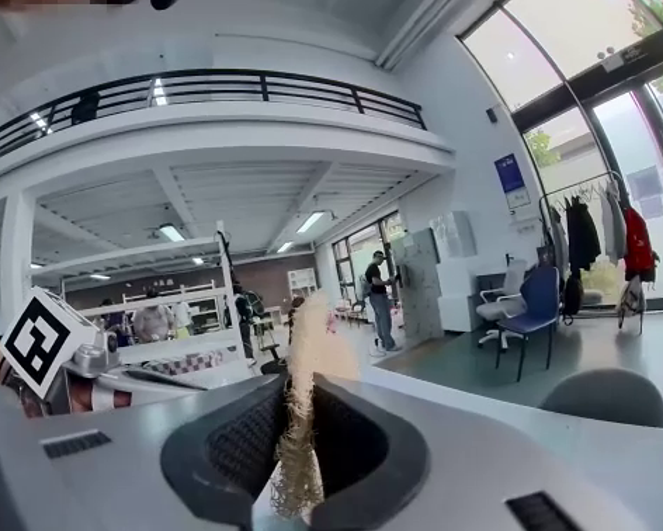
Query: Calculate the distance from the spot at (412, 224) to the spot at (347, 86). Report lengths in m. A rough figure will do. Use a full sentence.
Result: The estimated distance from the spot at (347, 86) to the spot at (412, 224) is 2.57 meters.
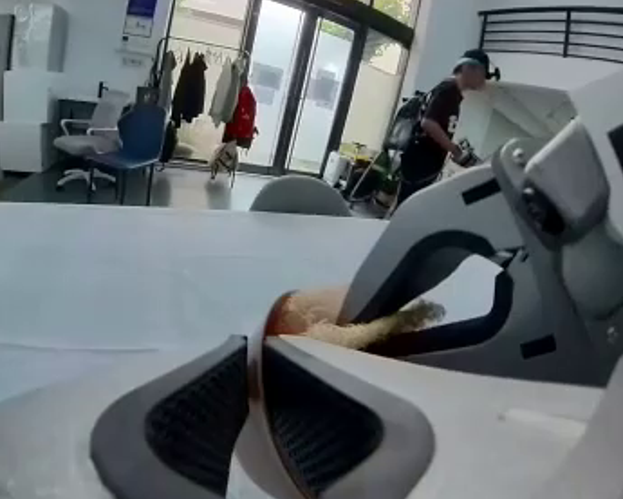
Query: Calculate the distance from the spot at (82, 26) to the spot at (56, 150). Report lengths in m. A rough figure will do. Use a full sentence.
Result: The estimated distance from the spot at (56, 150) to the spot at (82, 26) is 1.37 meters.
